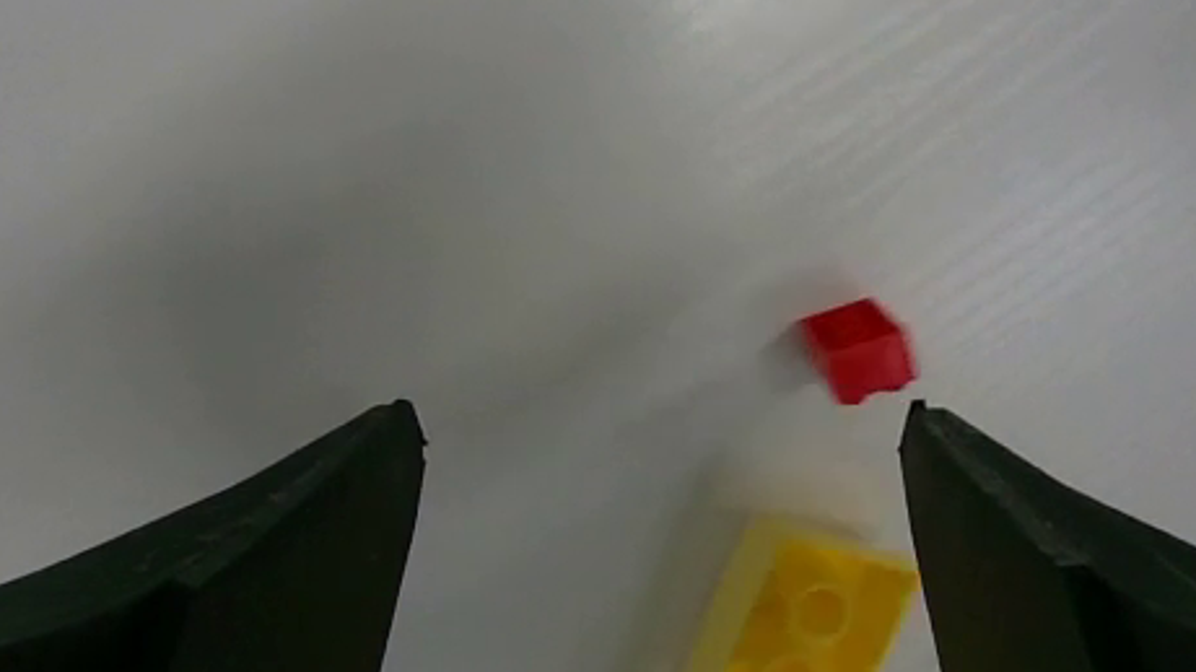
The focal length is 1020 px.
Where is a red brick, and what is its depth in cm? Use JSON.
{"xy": [857, 346], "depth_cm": 18.2}
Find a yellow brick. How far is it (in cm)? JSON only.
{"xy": [792, 665], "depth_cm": 19.9}
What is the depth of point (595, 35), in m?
0.182
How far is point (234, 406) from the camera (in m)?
0.194
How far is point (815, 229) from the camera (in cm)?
19.7
